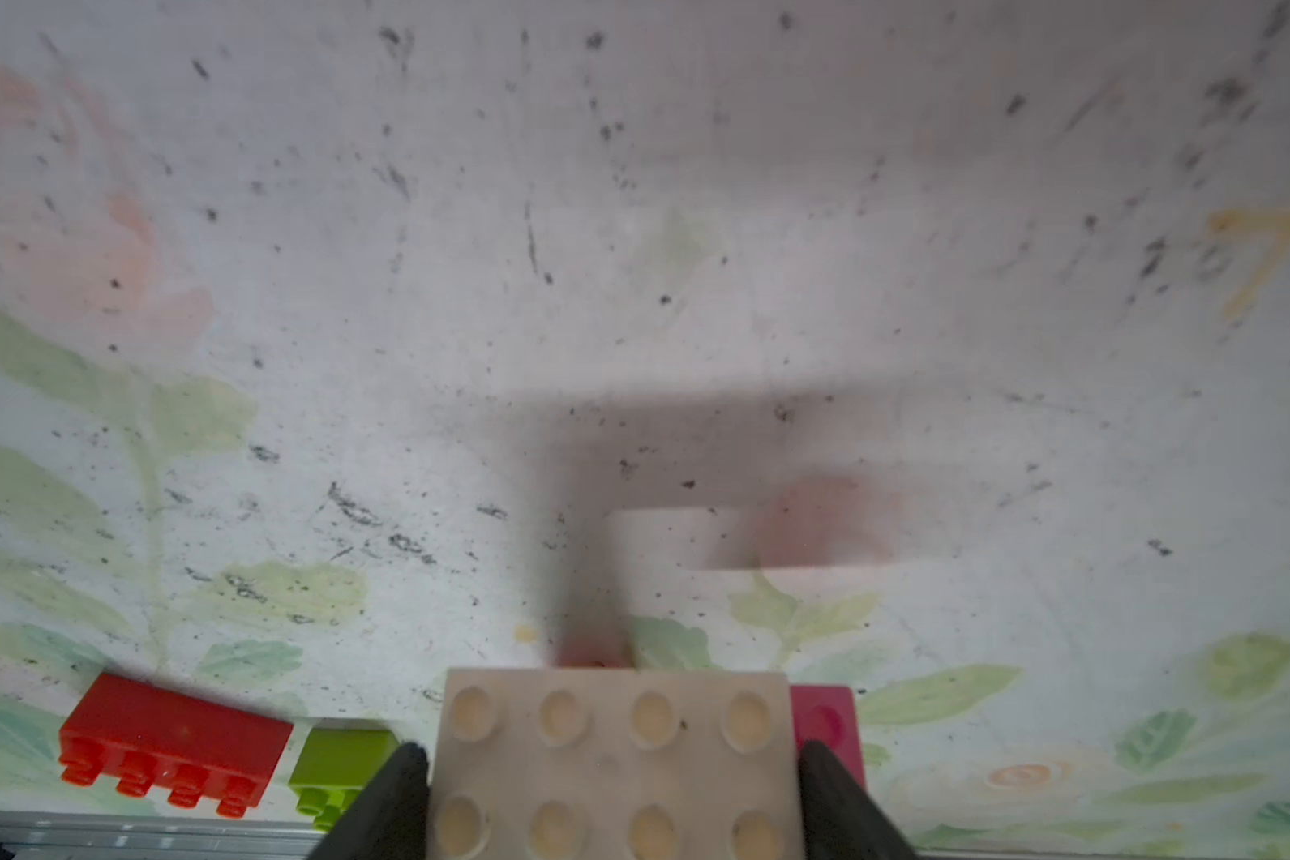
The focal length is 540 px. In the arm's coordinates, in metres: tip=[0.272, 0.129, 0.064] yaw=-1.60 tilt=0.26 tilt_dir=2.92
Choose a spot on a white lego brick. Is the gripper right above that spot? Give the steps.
White lego brick: pixel (620, 780)
Going straight down, the gripper lands at: (628, 531)
Gap right in the image ~ 0.001 m
Gap up in the image ~ 0.013 m (measured in the arm's xy plane; from this camera angle, the point appears below the landing spot)
Image right, in the arm's axes = (cos(yaw), sin(yaw)) = (cos(-1.60), sin(-1.60)) = (-0.029, -1.000)
Image up, in the arm's axes = (-sin(yaw), cos(yaw)) = (1.000, -0.029)
Move = gap right * image right + gap up * image up = 0.001 * (-0.029, -1.000) + 0.013 * (1.000, -0.029) = (0.013, -0.001) m
Goal = tip + move = (0.272, 0.129) + (0.013, -0.001) = (0.285, 0.128) m
Length of the move = sqrt(0.013**2 + (-0.001)**2) = 0.013 m
Lined up (within 0.02 m)? 0.013 < 0.02, so yes
